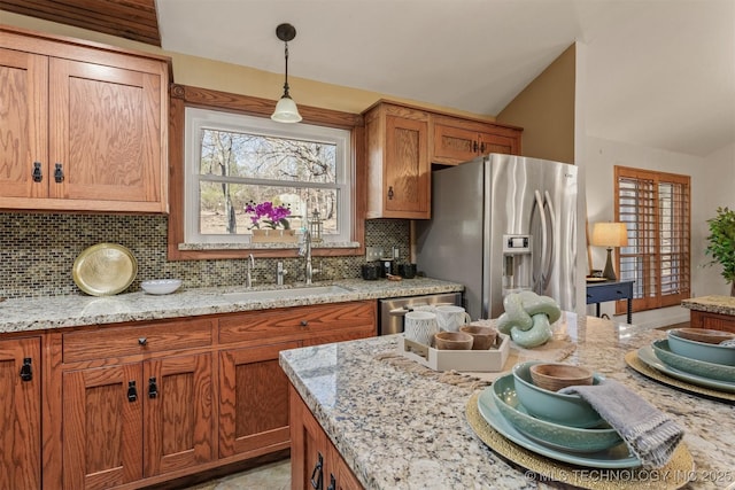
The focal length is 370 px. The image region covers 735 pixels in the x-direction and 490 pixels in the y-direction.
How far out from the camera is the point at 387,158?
2754 mm

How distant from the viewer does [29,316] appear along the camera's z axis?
1.60 meters

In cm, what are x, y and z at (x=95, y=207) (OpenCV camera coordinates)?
(-139, -19, 192)

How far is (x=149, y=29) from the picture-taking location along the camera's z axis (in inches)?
88.8

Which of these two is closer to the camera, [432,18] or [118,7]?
[118,7]

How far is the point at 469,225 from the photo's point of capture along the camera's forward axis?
261 centimetres

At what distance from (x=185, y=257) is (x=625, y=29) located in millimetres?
3676

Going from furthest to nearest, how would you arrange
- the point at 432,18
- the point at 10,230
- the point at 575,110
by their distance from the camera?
the point at 575,110
the point at 432,18
the point at 10,230

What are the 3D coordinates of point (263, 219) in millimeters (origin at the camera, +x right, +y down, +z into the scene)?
(-761, -185, 2744)

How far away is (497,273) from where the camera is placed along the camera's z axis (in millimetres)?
2477

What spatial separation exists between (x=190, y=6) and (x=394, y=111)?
1.42 metres

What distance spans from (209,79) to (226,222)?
959 millimetres

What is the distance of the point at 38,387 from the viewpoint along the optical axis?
5.20 feet

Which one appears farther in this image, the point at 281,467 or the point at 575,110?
the point at 575,110

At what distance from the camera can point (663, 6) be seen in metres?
2.74

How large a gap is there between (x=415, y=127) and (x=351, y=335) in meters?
1.60

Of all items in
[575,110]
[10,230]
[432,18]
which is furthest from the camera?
[575,110]

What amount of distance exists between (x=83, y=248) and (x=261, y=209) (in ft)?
3.51

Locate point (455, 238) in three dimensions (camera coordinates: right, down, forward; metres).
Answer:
(0.64, -0.05, 2.73)

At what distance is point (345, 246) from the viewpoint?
2.92 m

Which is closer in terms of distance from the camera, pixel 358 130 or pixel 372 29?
pixel 372 29

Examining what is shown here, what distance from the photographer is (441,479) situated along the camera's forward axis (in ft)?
1.79

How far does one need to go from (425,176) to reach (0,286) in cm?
266
